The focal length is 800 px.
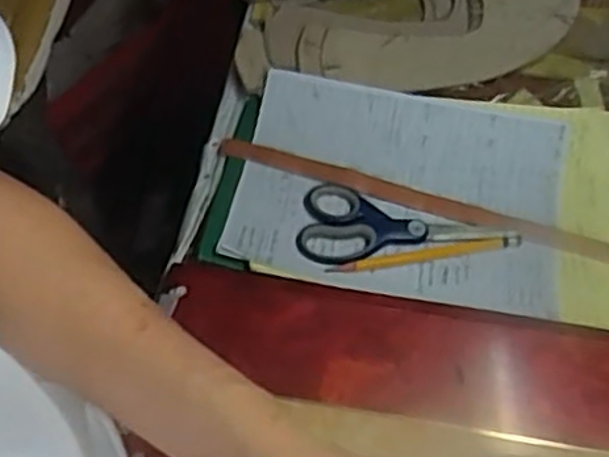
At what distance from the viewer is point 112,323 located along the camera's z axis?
31.4 cm

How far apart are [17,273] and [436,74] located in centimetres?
57.2

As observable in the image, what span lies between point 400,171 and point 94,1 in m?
1.073

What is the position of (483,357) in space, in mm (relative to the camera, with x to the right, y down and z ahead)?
(142, 102, 639)

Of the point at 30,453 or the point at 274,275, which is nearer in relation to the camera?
the point at 30,453

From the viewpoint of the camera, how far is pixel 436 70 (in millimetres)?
806

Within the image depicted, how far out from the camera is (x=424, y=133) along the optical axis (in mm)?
756

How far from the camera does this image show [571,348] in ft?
2.078

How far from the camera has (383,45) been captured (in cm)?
81.0

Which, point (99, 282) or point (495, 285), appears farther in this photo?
point (495, 285)

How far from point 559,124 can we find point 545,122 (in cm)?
1.4

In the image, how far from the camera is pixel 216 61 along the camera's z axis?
1.244 meters

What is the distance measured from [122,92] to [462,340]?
31.67 inches

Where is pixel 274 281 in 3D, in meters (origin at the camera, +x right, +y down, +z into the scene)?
(-0.024, 0.044, 0.670)

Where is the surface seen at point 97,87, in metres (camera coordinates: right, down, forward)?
(-0.323, -0.223, 1.266)

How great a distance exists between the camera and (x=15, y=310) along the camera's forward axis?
12.26 inches

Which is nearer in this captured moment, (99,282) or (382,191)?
(99,282)

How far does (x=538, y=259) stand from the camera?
2.362 feet

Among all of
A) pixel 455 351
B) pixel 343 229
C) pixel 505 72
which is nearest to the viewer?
pixel 455 351

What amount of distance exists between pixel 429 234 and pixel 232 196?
0.593 feet

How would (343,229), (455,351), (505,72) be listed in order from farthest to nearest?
(505,72) → (343,229) → (455,351)

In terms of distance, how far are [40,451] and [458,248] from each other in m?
0.473

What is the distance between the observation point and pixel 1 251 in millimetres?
323
